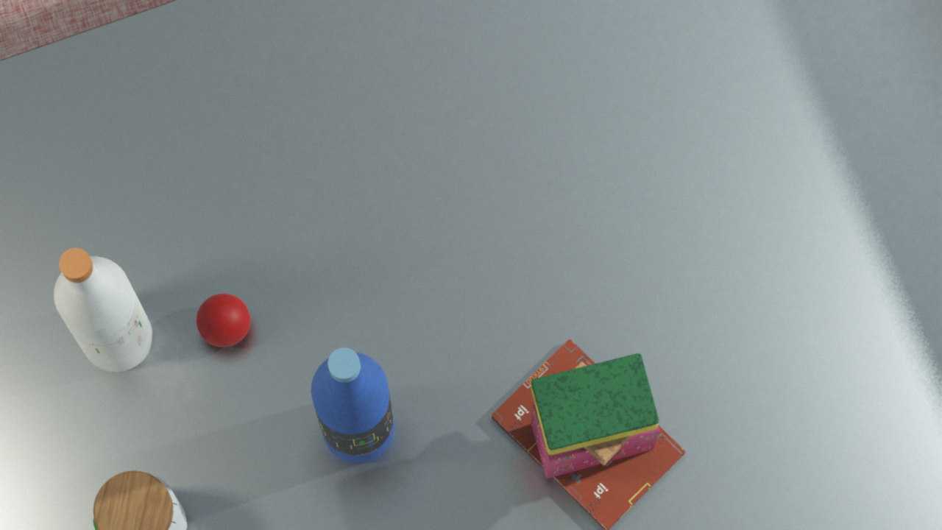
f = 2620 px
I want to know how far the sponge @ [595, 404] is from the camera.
8.5 feet
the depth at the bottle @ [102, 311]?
8.5 feet
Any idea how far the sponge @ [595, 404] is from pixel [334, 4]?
1.9 feet
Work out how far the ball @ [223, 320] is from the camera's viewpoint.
9.0 feet
